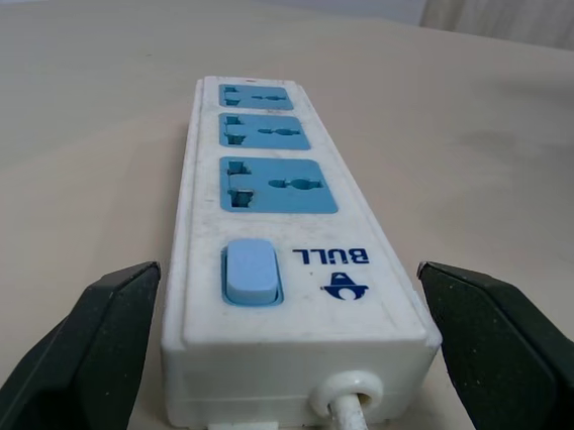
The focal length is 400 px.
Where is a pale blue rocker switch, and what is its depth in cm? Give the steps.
Pixel: (253, 274)
Endpoints: (223, 273), (278, 271)
Size in pixels = sqrt((278 - 223)^2 + (273 - 271)^2) = 55 px
Physical size ≈ 1.2 cm
Depth = focal length * physical size / size in pixels = 400 * 1.2 / 55 = 8.7 cm
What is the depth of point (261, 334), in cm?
7.4
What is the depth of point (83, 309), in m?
0.072
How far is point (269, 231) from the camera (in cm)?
10.1
